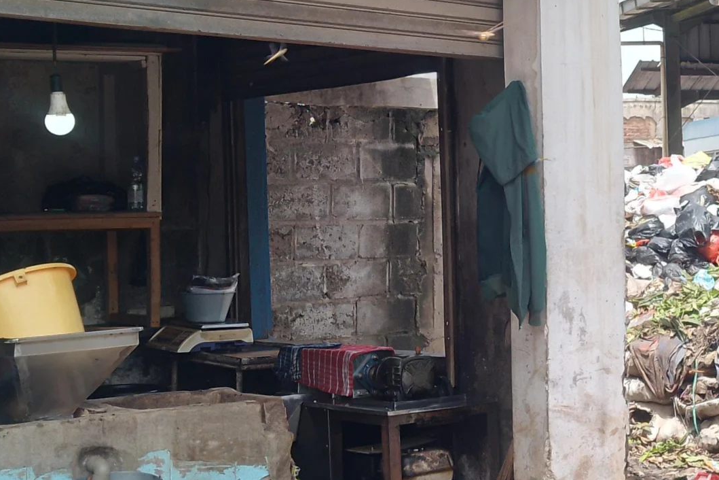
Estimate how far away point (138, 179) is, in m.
7.508
